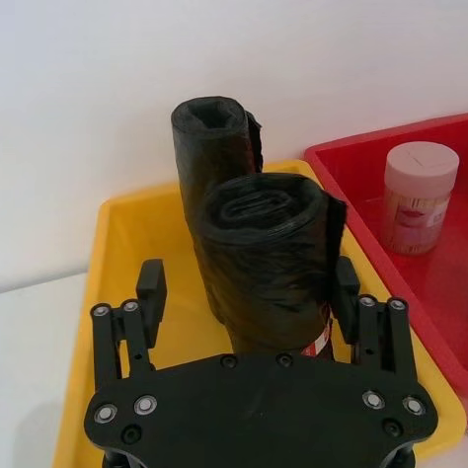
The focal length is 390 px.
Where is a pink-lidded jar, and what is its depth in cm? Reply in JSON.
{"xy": [421, 168], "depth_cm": 29.2}
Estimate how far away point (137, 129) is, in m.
0.319
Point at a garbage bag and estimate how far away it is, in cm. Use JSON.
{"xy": [289, 227], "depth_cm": 13.1}
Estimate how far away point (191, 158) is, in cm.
21.0
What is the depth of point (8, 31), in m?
0.251
